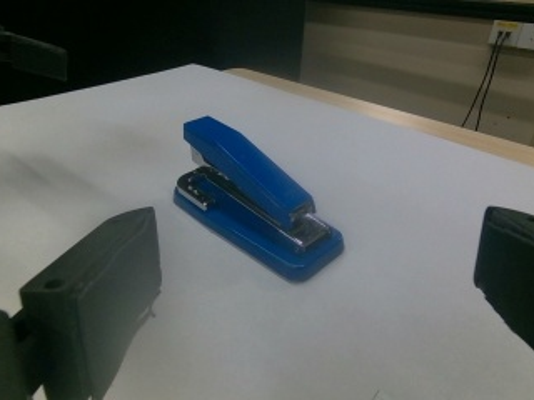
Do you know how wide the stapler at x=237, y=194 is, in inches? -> 2.4 inches
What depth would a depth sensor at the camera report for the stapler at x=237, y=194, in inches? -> 9.6 inches
